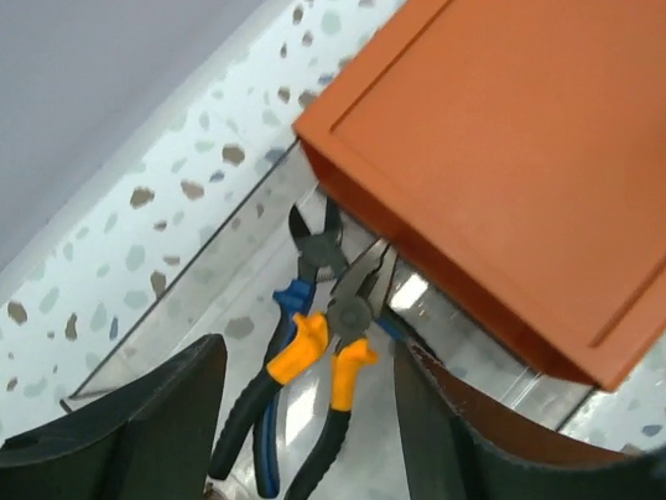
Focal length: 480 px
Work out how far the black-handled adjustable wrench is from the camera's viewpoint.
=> I can't tell, because I don't see any black-handled adjustable wrench.
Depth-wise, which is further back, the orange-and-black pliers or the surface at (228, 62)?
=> The surface at (228, 62) is further.
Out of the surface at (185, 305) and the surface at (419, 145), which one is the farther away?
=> The surface at (185, 305).
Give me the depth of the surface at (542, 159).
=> 19.3 cm, roughly.
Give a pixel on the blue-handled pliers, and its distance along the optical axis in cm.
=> (294, 297), 23.8 cm
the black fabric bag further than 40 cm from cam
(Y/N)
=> I can't spot any black fabric bag.
